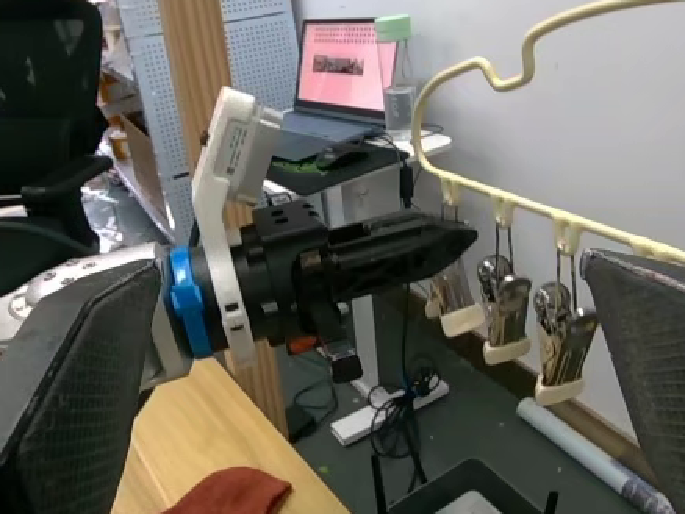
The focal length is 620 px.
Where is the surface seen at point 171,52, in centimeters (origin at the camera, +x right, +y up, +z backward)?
(-13.1, 15.6, -45.1)

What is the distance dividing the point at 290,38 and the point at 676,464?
1694mm

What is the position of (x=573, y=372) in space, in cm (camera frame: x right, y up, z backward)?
(10.1, -5.1, -27.6)

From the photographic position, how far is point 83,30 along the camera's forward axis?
1.407 metres

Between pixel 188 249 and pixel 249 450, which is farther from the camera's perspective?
pixel 249 450

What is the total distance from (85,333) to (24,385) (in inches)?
0.43

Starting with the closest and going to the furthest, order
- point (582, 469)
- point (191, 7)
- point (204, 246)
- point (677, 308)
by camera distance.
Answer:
point (677, 308) < point (204, 246) < point (191, 7) < point (582, 469)

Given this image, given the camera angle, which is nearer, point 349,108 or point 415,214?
point 415,214

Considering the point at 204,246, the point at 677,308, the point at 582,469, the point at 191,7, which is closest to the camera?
the point at 677,308

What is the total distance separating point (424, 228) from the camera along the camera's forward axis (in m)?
0.286

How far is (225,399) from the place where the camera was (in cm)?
54.5

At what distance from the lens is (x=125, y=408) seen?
0.293ft

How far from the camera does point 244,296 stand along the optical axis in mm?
250

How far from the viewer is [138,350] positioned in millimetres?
96

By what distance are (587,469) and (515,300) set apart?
1113 mm

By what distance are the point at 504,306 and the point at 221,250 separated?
0.130m

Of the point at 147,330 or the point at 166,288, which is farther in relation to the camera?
the point at 166,288

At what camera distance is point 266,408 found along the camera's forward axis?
597 mm

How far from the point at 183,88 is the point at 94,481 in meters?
0.423

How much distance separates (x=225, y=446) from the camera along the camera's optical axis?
0.493 meters

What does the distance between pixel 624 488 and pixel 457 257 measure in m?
1.086

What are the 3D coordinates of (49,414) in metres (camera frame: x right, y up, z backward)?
(-0.032, -0.017, -0.066)

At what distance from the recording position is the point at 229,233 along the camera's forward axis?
0.263m
